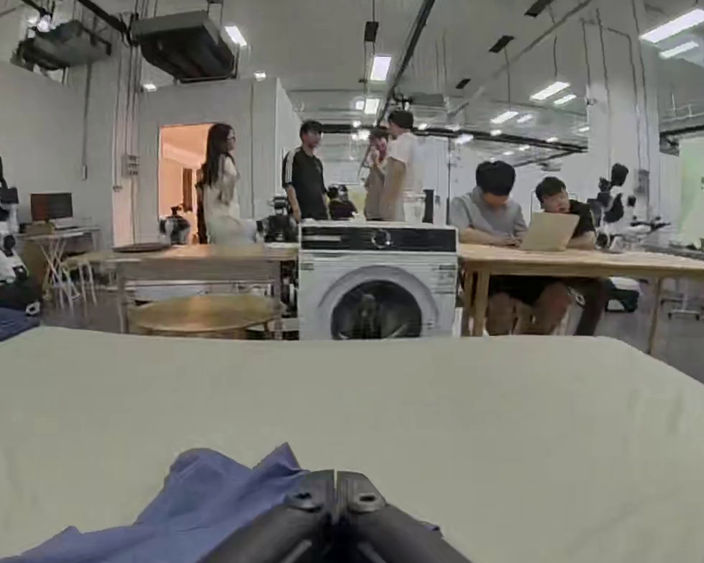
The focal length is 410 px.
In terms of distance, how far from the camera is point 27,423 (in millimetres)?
481

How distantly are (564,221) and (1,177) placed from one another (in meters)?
4.36

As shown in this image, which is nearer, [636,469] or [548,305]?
[636,469]

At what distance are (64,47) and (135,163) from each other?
2.26m

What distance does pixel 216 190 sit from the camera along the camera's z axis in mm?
2990

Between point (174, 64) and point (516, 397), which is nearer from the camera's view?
point (516, 397)

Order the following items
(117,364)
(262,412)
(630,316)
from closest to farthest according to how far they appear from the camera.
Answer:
(262,412), (117,364), (630,316)

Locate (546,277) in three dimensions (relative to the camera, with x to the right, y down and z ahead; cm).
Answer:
(102.9, -2.5, 202.0)

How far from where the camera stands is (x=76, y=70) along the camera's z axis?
16.165ft

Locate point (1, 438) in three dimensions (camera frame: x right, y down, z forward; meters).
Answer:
(-0.514, 0.228, 0.424)

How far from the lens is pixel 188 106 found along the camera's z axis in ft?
19.47

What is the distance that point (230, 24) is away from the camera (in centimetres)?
669.3

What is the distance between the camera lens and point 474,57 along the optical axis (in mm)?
7782

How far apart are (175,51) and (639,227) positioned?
6.05 m

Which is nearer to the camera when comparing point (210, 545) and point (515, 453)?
point (210, 545)

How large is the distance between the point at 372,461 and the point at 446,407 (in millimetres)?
207

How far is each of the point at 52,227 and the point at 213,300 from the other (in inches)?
152.12

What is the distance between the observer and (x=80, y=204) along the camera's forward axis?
5263 mm

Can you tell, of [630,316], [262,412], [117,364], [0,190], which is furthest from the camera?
[630,316]

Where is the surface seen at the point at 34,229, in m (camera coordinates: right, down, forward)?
(-3.933, -0.683, 4.050)

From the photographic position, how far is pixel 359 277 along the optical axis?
147.3cm

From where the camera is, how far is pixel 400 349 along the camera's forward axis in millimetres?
965

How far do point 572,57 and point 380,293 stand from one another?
7439 millimetres
